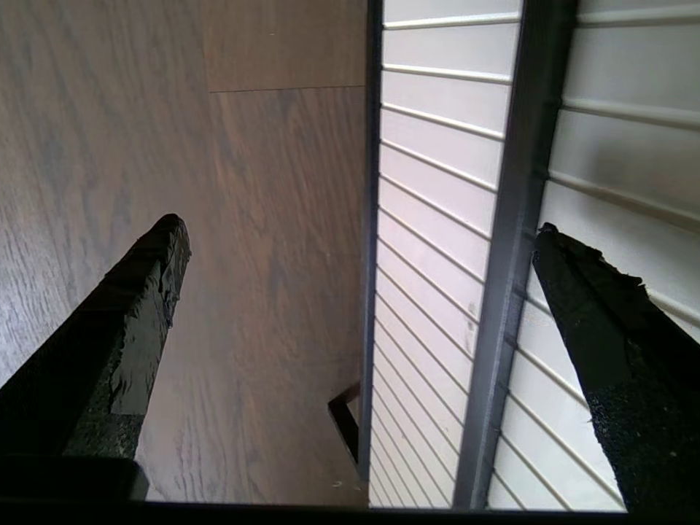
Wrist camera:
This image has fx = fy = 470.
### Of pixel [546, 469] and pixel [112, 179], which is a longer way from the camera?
pixel [112, 179]

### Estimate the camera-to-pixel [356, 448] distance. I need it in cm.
46.5

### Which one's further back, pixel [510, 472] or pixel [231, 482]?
pixel [231, 482]

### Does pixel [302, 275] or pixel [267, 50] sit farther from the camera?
pixel [302, 275]

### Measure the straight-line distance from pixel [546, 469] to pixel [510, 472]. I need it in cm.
2.7

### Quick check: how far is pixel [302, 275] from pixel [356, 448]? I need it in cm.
18.1

